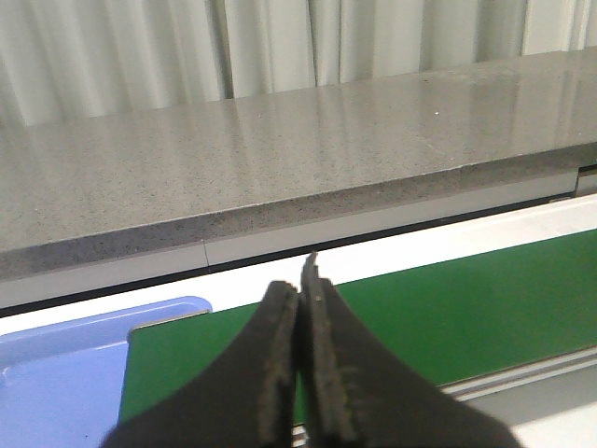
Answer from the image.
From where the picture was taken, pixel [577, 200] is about 71.4 centimetres away.
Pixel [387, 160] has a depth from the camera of 69.8 centimetres.
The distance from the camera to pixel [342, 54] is 119.1 centimetres.
